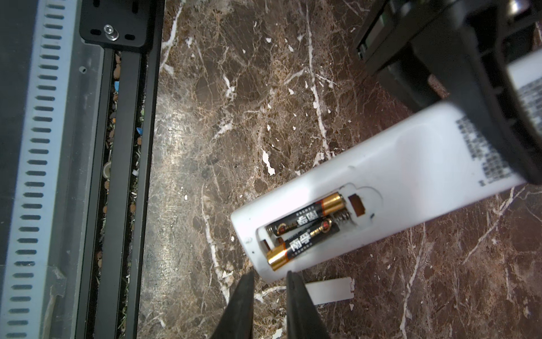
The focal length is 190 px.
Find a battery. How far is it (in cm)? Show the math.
Pixel: (332, 202)
Edge pixels: (269, 232), (342, 199)
Span in the image = sqrt((342 - 269)**2 + (232 - 199)**2) = 80 px
Actual span ~ 4.5 cm
Distance = focal length * actual span / span in the image = 190 * 4.5 / 80 = 10.7 cm
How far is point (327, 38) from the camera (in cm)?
26.2
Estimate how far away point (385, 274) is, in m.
0.254
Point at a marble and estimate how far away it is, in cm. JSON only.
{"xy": [270, 99], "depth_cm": 24.5}
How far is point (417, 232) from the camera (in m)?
0.264
